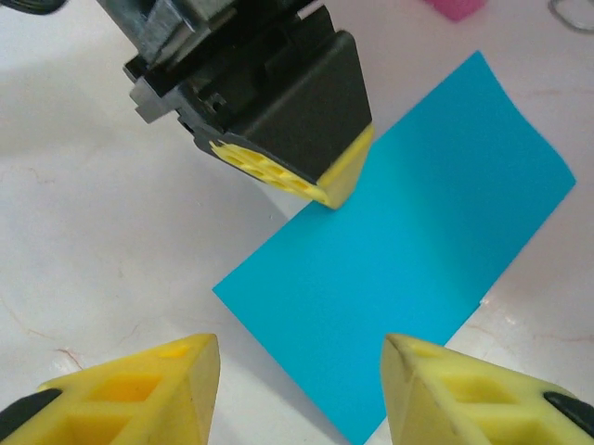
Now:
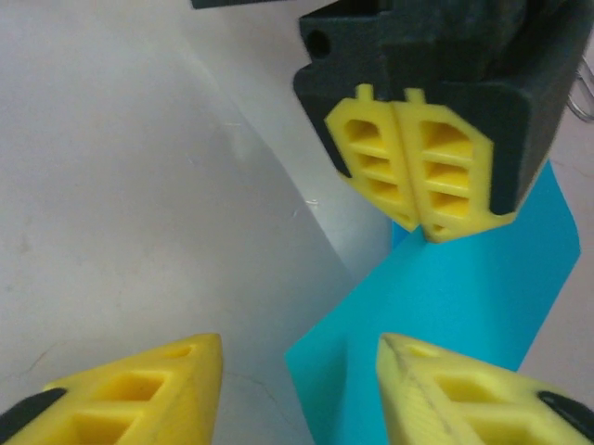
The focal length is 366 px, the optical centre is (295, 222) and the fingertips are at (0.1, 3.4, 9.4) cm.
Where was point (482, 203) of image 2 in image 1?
[306, 181]
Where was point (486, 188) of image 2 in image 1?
[295, 174]
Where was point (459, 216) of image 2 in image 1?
[313, 190]
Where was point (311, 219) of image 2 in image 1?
[283, 217]
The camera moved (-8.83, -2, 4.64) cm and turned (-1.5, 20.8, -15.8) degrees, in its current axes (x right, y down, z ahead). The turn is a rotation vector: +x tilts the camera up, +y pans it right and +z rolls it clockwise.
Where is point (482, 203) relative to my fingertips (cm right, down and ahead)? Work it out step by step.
Same point in image 1: (306, 181)
Lens distortion: small
Corrected for the turn = (306, 181) rotated by (1.5, -20.8, 15.8) degrees = (183, 155)
Disparity in x = 183 - 482 = -299 px
Pixels from centre = 183 - 295 = -112 px
Depth = (focal length * move right - pixels from centre * move ahead) / disparity = (366 * (-8.83) - (-112) * 4.64) / (-299) = (-3231.78 - (-519.68)) / (-299) = -2712.1 / (-299) = 9.1 cm
Right of the camera = (x - centre x) * depth / focal length = (482 - 295) * 9.1 / 366 = 4.6 cm
Down from the camera = (y - centre y) * depth / focal length = (203 - 222) * 9.1 / 366 = -0.5 cm
From the fingertips = (right, down, depth) - fingertips = (4.6, -0.5, 9.1) - (0.1, 3.4, 9.4) = (4.5, -3.9, -0.3) cm
Is that point where the fingertips would close? no
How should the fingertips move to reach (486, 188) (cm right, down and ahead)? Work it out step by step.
Same point in image 1: (295, 174)
Lens distortion: small
Corrected for the turn = (295, 174) rotated by (1.5, -20.8, 15.8) degrees = (173, 144)
Disparity in x = 173 - 486 = -313 px
Pixels from centre = 173 - 295 = -122 px
Depth = (focal length * move right - pixels from centre * move ahead) / disparity = (366 * (-8.83) - (-122) * 4.64) / (-313) = (-3231.78 - (-566.08)) / (-313) = -2665.7 / (-313) = 8.5 cm
Right of the camera = (x - centre x) * depth / focal length = (486 - 295) * 8.5 / 366 = 4.4 cm
Down from the camera = (y - centre y) * depth / focal length = (188 - 222) * 8.5 / 366 = -0.8 cm
From the fingertips = (right, down, depth) - fingertips = (4.4, -0.8, 8.5) - (0.1, 3.4, 9.4) = (4.3, -4.2, -0.9) cm
Is that point where the fingertips would close? no
